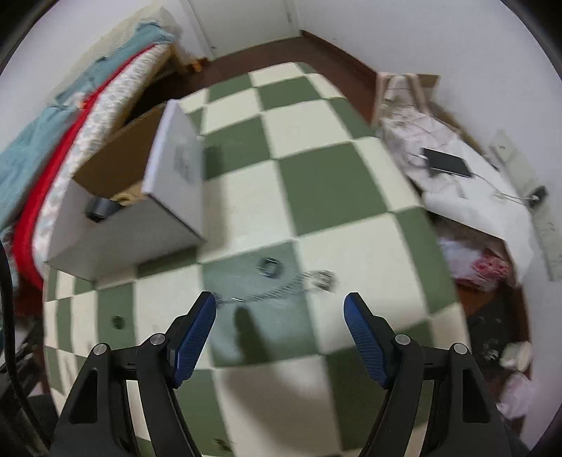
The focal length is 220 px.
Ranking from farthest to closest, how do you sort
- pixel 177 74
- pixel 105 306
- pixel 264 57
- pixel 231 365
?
pixel 177 74, pixel 264 57, pixel 105 306, pixel 231 365

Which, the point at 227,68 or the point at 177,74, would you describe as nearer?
the point at 227,68

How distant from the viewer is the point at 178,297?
15.1cm

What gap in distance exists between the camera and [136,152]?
184 millimetres

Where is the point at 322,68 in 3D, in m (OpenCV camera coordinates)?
(0.266, -1.057, 1.021)

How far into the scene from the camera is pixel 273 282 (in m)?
0.142

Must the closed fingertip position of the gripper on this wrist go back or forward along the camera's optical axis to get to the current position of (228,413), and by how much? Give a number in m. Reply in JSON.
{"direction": "back", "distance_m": 0.019}

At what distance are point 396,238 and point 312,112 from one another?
156mm

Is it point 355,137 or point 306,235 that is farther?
point 355,137

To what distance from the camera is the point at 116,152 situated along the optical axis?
172mm

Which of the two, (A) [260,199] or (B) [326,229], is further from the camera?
(A) [260,199]

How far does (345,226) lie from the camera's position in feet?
0.481

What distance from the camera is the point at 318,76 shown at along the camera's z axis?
0.770 ft

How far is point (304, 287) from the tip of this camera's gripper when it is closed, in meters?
0.017

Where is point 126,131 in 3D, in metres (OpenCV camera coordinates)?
(-0.154, -0.108, 0.158)

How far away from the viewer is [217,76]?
4.062ft

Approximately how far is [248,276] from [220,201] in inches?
2.76

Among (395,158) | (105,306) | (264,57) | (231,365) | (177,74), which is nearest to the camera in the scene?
(231,365)

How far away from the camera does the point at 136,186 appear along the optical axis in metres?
0.214

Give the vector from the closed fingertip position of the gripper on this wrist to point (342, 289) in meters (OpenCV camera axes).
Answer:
(0.039, -0.005, 0.002)

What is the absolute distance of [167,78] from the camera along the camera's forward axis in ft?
4.971

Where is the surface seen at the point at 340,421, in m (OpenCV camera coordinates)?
(0.039, 0.115, 0.096)

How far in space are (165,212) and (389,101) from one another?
60.5cm

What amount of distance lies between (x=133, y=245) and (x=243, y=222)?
0.297ft

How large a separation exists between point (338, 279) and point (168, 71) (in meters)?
2.395

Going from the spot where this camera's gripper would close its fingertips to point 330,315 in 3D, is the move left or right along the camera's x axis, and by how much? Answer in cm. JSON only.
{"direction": "right", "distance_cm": 3.1}

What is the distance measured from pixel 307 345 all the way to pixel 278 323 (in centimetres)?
2.3
